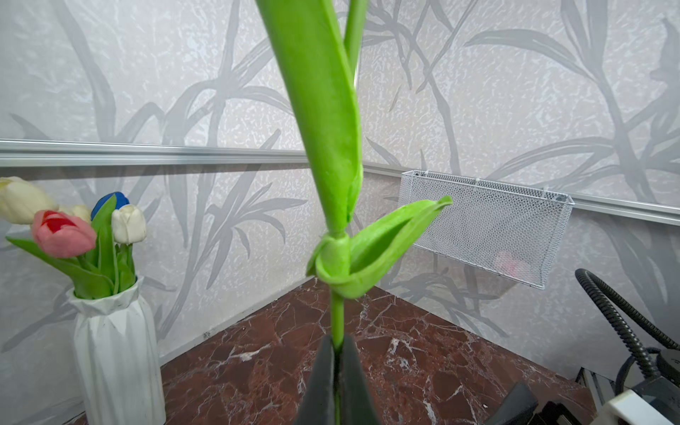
Question: How far does the spot at pixel (559,115) lie from the point of view of this shot? Roughly is fine.
Answer: 52 cm

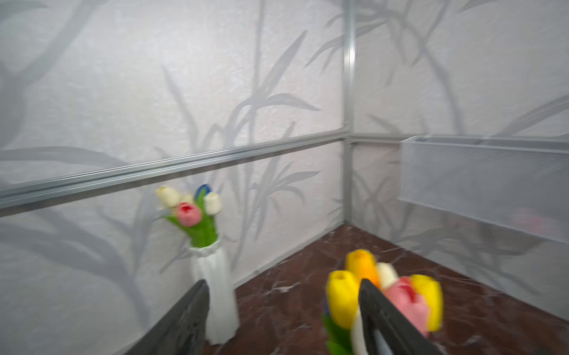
Question: How far does the spot at pixel (325,196) lie from the point of view of this shot? Roughly is fine.
Answer: 87 cm

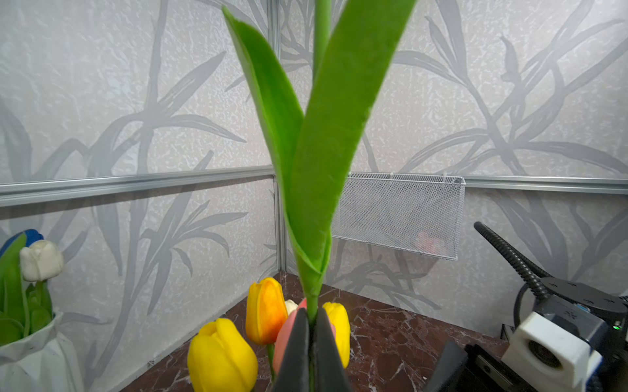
Question: How far does the spot at pixel (528,191) lie from the point of view of this shot? Roughly is fine.
Answer: 53 cm

